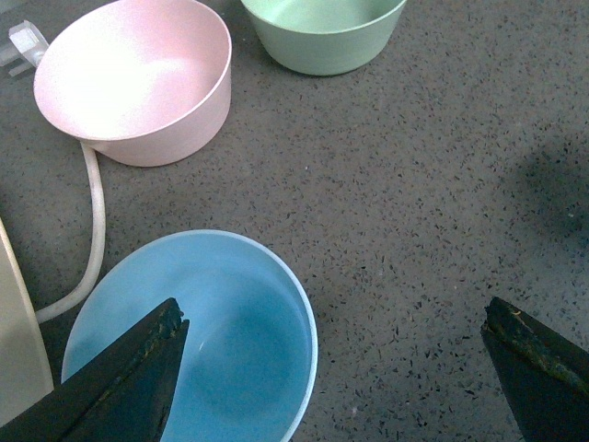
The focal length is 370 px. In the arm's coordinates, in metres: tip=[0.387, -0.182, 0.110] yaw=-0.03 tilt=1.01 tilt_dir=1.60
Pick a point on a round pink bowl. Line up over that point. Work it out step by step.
Round pink bowl: at (139, 77)
Where the gripper would land: (324, 356)
Offset right in the picture: about -0.131 m
Offset up in the picture: about 0.191 m
Picture right, in the arm's axes = (cos(yaw), sin(yaw)) = (cos(-0.03), sin(-0.03)) = (1.000, -0.030)
Picture up, in the arm's axes = (-sin(yaw), cos(yaw)) = (0.030, 1.000)
Move = offset right * picture right + offset up * picture up = -0.131 * (1.000, -0.030) + 0.191 * (0.030, 1.000) = (-0.125, 0.195) m
Goal = tip + move = (0.387, -0.182) + (-0.125, 0.195) = (0.262, 0.013) m
Distance to move = sqrt((-0.125)^2 + 0.195^2) = 0.232 m
Lined up to begin with (within 0.02 m)? 0.232 >= 0.02, so no
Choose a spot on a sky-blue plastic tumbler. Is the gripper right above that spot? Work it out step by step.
Sky-blue plastic tumbler: at (240, 360)
Where the gripper would land: (324, 356)
Offset right in the picture: about -0.043 m
Offset up in the picture: about -0.003 m
Picture right, in the arm's axes = (cos(yaw), sin(yaw)) = (cos(-0.03), sin(-0.03)) = (1.000, -0.030)
Picture up, in the arm's axes = (-sin(yaw), cos(yaw)) = (0.030, 1.000)
Move = offset right * picture right + offset up * picture up = -0.043 * (1.000, -0.030) + (-0.003) * (0.030, 1.000) = (-0.043, -0.002) m
Goal = tip + move = (0.387, -0.182) + (-0.043, -0.002) = (0.344, -0.184) m
Distance to move = sqrt((-0.043)^2 + (-0.002)^2) = 0.043 m
Lined up (within 0.02 m)? 0.043 >= 0.02, so no
